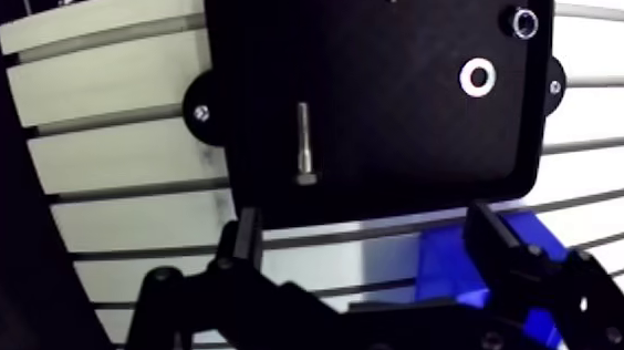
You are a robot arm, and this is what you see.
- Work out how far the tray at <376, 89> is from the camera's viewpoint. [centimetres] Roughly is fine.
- about 24 centimetres
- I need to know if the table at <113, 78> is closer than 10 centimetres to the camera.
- no
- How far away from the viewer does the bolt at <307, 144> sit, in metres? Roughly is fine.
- about 0.24 metres
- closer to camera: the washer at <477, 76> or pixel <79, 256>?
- the washer at <477, 76>
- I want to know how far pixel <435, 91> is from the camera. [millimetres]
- about 241 millimetres
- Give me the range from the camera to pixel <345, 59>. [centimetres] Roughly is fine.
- about 23 centimetres
